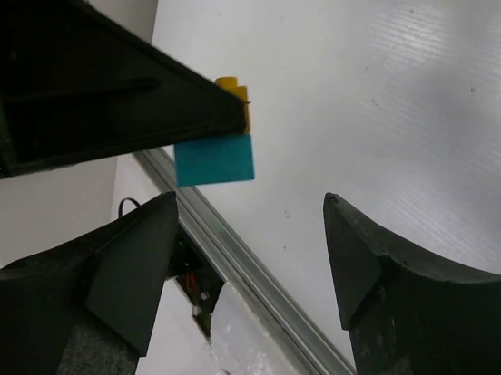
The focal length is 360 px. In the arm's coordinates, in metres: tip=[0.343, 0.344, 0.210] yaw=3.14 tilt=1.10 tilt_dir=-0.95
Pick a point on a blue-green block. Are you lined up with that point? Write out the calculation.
Blue-green block: pixel (220, 159)
Going straight down, the gripper lands at: (440, 169)
Offset right in the picture: about -0.004 m
Offset up in the picture: about 0.017 m
Picture right, in the arm's axes = (cos(yaw), sin(yaw)) = (cos(3.14), sin(3.14)) = (-1.000, 0.002)
Picture up, in the arm's axes = (-sin(yaw), cos(yaw)) = (-0.002, -1.000)
Move = offset right * picture right + offset up * picture up = -0.004 * (-1.000, 0.002) + 0.017 * (-0.002, -1.000) = (0.004, -0.017) m
Target = tip + move = (0.343, 0.344) + (0.004, -0.017) = (0.347, 0.327) m
Length of the move = sqrt(0.004^2 + (-0.017)^2) = 0.017 m
Lined up (within 0.02 m)? 0.017 < 0.02, so yes
